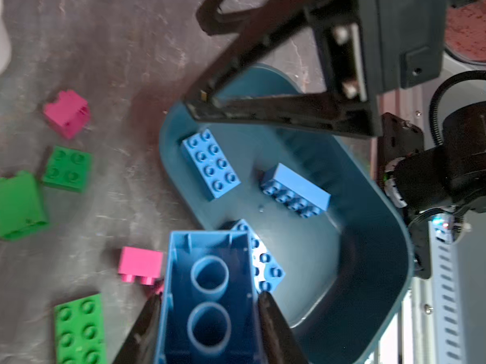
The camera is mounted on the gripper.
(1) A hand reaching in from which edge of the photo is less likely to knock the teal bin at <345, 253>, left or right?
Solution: left
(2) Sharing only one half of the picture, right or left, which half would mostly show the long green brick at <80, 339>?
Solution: left
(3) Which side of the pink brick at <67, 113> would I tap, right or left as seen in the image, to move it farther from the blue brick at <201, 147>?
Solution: right
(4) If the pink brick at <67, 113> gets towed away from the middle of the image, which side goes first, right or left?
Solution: left
